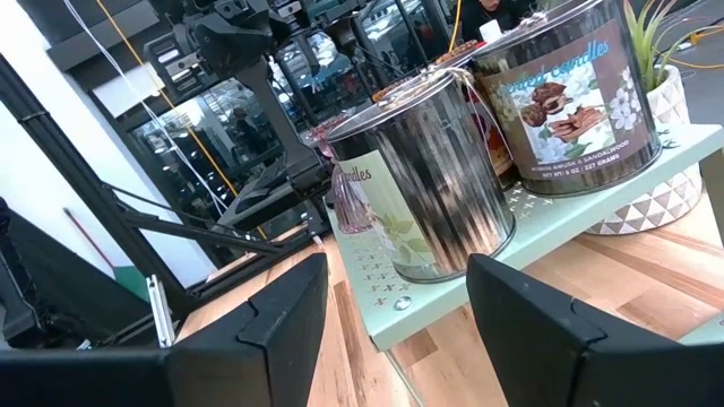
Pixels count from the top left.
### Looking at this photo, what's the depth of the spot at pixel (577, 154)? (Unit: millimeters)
~192 millimeters

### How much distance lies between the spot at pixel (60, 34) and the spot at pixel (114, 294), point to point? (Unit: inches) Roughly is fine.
~95 inches

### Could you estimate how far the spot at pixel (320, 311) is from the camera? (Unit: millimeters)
~93 millimeters

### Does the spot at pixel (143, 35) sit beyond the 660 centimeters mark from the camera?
no

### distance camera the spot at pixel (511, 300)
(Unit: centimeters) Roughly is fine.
~8 centimeters

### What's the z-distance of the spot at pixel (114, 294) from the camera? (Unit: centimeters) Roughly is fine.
~342 centimeters

